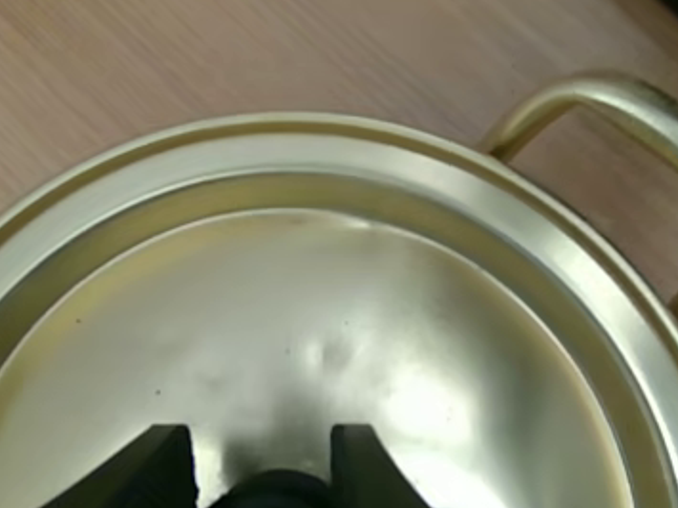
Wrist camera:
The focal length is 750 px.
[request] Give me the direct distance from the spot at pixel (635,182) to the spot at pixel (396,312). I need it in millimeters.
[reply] ~110mm
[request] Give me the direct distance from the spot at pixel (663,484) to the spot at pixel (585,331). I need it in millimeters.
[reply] ~32mm
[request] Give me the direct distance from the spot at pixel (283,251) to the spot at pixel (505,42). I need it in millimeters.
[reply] ~125mm
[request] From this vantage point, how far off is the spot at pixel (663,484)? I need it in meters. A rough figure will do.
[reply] ~0.14m
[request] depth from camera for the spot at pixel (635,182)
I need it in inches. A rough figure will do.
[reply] ~9in
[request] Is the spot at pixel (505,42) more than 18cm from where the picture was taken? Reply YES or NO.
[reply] YES
